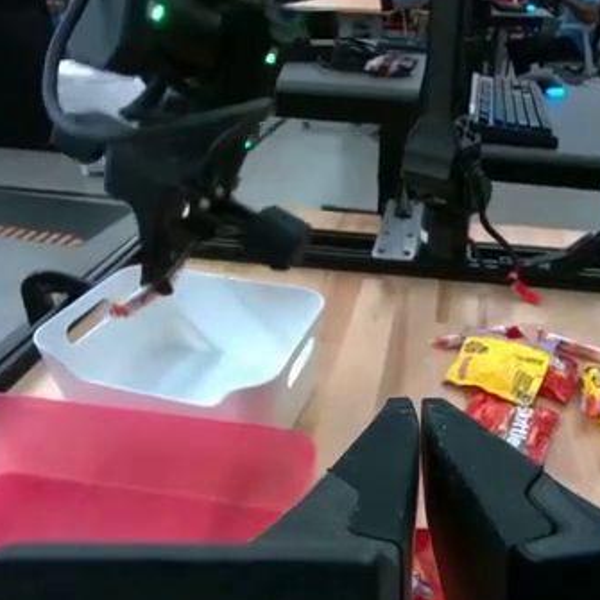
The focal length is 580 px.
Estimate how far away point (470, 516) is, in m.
0.072
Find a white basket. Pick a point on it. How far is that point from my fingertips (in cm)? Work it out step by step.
Where the fingertips would meet: at (420, 422), depth ≈ 11.0 cm
White basket: at (208, 357), depth ≈ 53.4 cm
Ahead = object depth − fingertip depth = 53.4 − 11.0 = 42.4 cm
Right of the fingertips ≈ -15.6 cm
Down from the fingertips ≈ 1.4 cm
Straight-line distance = √(ahead² + right² + down²) = √(42.4² + (-15.6)² + 1.4²) = 45.2 cm
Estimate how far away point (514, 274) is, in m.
0.672
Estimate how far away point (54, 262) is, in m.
2.633
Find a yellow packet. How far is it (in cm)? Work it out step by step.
Location: (498, 366)
Edges: (459, 354), (541, 380)
Size in pixels = √((541 − 459)² + (380 − 354)²) = 86 px
Actual size ≈ 7.6 cm
Distance from the camera = focal length × actual size / size in pixels = 580 × 7.6 / 86 = 51.3 cm
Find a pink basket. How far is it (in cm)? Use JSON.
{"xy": [17, 468], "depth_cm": 41.3}
